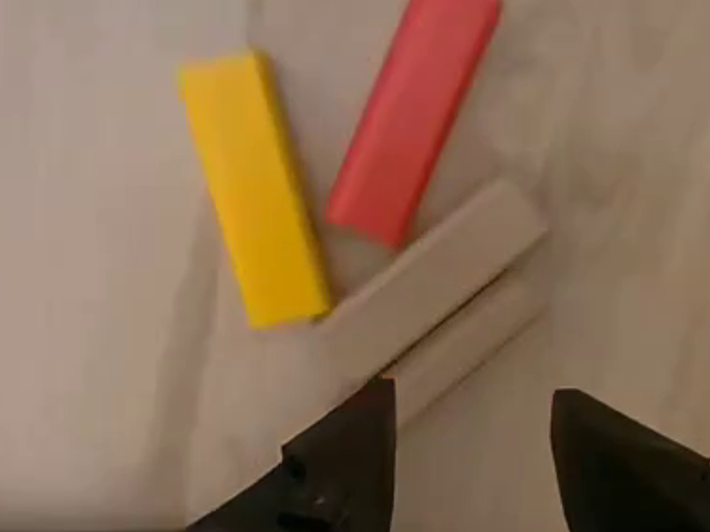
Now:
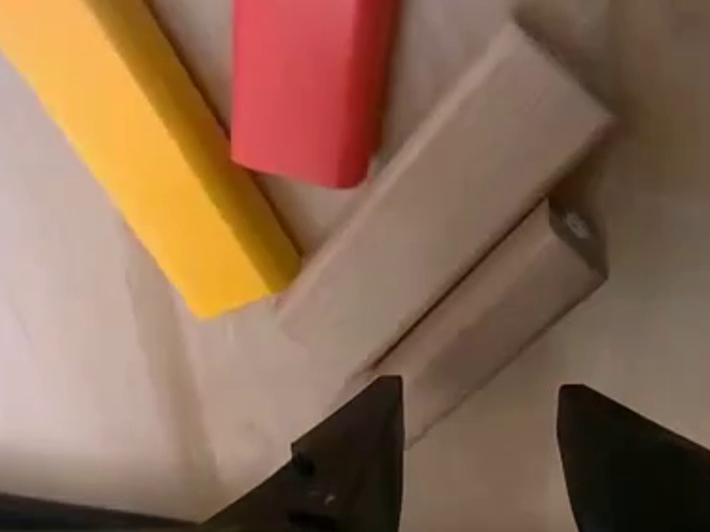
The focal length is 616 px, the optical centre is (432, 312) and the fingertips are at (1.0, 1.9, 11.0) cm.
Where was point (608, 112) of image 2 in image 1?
[547, 226]
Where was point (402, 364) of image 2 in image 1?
[395, 374]
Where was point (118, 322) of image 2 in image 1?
[149, 339]
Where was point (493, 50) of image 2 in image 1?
[490, 187]
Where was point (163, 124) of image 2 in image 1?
[286, 189]
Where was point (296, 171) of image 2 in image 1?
[366, 231]
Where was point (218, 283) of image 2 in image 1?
[283, 297]
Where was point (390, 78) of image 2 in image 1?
[419, 197]
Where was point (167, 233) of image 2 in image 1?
[256, 259]
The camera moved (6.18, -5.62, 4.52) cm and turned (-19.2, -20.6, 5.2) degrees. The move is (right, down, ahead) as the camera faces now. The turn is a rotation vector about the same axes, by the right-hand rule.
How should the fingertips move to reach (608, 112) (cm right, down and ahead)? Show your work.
Match in image 1: (547, 226)
Lens distortion: small
Without the rotation = (547, 226) rotated by (19.2, 20.6, -5.2) degrees = (818, -66)
Shift in x = 818 - 608 = 210 px
Pixels from centre = 818 - 432 = 386 px
Depth = (focal length * move right - pixels from centre * move ahead) / shift = (616 * 6.18 - 386 * 4.52) / 210 = (3806.88 - 1744.72) / 210 = 2062.16 / 210 = 9.8 cm
Right of the camera = (x - centre x) * depth / focal length = (608 - 432) * 9.8 / 616 = 2.8 cm
Down from the camera = (y - centre y) * depth / focal length = (112 - 312) * 9.8 / 616 = -3.2 cm
From the fingertips = (right, down, depth) - fingertips = (2.8, -3.2, 9.8) - (1.0, 1.9, 11.0) = (1.8, -5.1, -1.2) cm
Between the fingers? no
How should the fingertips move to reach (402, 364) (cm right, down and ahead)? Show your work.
Match in image 1: (395, 374)
Lens distortion: small
Without the rotation = (395, 374) rotated by (19.2, 20.6, -5.2) degrees = (622, 153)
Shift in x = 622 - 402 = 220 px
Pixels from centre = 622 - 432 = 190 px
Depth = (focal length * move right - pixels from centre * move ahead) / shift = (616 * 6.18 - 190 * 4.52) / 220 = (3806.88 - 858.8) / 220 = 2948.08 / 220 = 13.4 cm
Right of the camera = (x - centre x) * depth / focal length = (402 - 432) * 13.4 / 616 = -0.7 cm
Down from the camera = (y - centre y) * depth / focal length = (364 - 312) * 13.4 / 616 = 1.1 cm
From the fingertips = (right, down, depth) - fingertips = (-0.7, 1.1, 13.4) - (1.0, 1.9, 11.0) = (-1.7, -0.8, 2.4) cm
Between the fingers? no
